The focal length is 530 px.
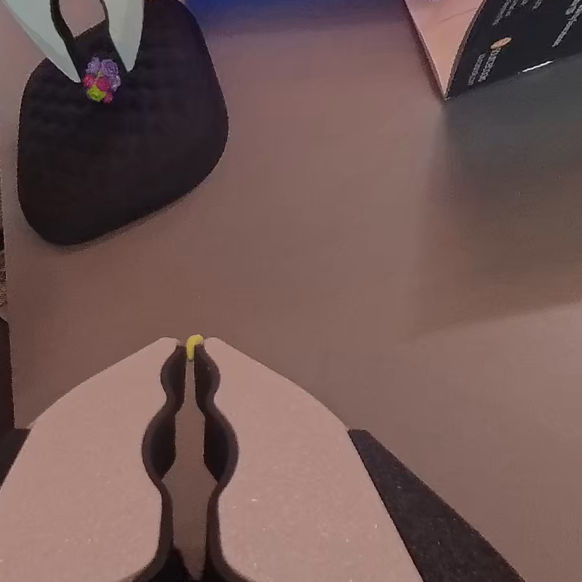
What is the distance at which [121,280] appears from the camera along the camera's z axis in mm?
255

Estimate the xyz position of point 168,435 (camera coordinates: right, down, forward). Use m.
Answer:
(-0.024, 0.028, 0.096)

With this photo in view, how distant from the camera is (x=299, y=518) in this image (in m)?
0.08

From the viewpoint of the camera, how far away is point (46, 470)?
0.08m

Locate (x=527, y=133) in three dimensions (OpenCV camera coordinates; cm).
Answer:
(8.7, -5.7, 24.0)

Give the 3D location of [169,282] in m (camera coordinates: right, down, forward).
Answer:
(-0.059, -0.002, 0.245)

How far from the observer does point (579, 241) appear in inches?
8.08

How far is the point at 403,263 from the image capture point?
21.8 centimetres

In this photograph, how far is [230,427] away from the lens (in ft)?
0.31

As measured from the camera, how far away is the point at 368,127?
268 millimetres

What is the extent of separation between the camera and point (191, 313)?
0.23 meters

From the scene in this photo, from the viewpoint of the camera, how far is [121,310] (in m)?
0.24
